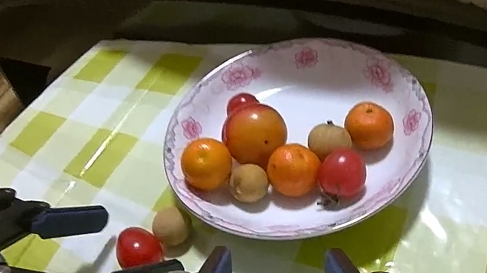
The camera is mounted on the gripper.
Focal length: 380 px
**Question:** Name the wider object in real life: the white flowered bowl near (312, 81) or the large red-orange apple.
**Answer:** The white flowered bowl.

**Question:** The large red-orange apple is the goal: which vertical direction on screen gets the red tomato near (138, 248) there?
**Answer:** Up.

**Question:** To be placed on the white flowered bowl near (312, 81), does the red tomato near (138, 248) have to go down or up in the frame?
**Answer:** Up.

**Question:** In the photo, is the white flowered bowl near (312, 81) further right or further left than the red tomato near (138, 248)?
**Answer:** Right.

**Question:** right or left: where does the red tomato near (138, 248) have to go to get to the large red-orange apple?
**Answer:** Right.

